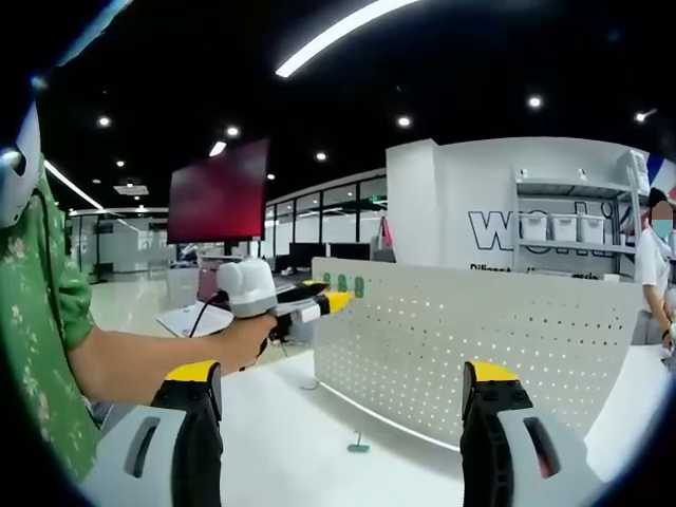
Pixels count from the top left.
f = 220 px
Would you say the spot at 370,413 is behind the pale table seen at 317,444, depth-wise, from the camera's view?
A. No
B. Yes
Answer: B
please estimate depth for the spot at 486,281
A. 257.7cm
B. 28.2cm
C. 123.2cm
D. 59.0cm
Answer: B
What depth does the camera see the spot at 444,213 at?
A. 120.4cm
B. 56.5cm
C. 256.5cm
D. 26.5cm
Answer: C
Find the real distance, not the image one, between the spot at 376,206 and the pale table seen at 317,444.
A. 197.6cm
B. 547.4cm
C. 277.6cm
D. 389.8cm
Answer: D
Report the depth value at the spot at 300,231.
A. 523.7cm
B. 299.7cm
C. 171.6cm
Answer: A
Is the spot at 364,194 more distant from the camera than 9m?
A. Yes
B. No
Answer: B
